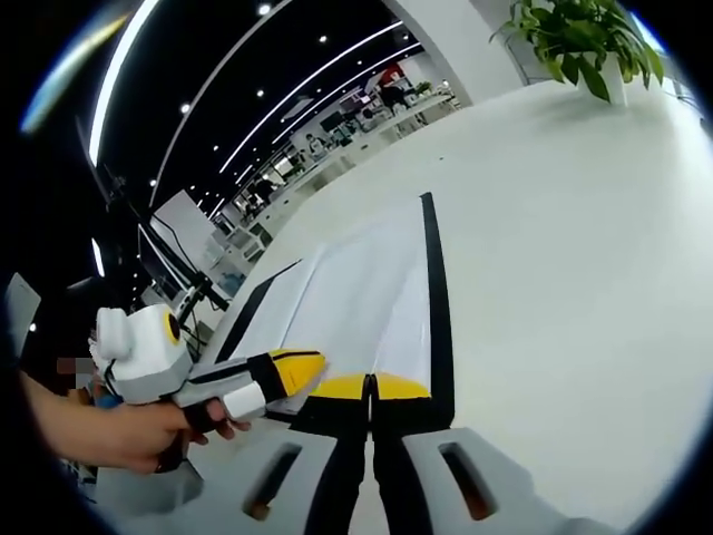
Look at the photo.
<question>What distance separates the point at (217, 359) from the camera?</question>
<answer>16.2 in</answer>
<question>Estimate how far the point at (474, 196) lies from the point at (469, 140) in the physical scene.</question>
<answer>10.4 in</answer>
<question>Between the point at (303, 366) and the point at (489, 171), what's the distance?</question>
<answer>13.3 in</answer>
